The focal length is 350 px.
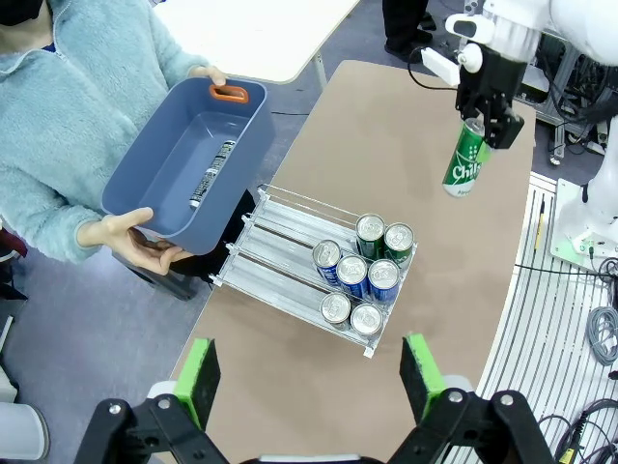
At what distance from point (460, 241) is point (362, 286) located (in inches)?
10.55

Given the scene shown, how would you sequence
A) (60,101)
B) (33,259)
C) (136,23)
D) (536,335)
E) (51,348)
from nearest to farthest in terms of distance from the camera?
(60,101) < (136,23) < (536,335) < (51,348) < (33,259)

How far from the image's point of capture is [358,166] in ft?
2.66

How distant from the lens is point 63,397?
1.60 m

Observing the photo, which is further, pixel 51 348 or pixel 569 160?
pixel 51 348

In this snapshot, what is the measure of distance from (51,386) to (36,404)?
245mm

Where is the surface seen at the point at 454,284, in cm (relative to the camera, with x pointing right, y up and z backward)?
(29.1, -10.3, -66.3)

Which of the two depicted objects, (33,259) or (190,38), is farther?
(33,259)

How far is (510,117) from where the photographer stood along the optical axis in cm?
38.9

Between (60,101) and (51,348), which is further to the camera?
(51,348)

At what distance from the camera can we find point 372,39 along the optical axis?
2.35 m

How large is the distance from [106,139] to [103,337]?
166.3cm

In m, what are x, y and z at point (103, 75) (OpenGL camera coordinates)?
(-0.365, 0.278, -0.490)

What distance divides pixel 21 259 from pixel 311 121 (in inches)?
107.19

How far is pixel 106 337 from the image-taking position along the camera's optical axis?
172.4cm

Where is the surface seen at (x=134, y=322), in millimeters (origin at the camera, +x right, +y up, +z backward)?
(-993, -495, -1740)

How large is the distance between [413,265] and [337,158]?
320 mm

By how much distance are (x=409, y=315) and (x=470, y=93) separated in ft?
1.40

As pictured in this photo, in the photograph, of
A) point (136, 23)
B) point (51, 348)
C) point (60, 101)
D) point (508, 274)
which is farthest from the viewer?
point (51, 348)

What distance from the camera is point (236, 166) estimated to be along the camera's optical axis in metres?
0.51

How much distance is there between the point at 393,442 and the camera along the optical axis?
0.57m

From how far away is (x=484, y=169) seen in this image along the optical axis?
29.50 inches

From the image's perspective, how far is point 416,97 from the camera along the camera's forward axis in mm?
867
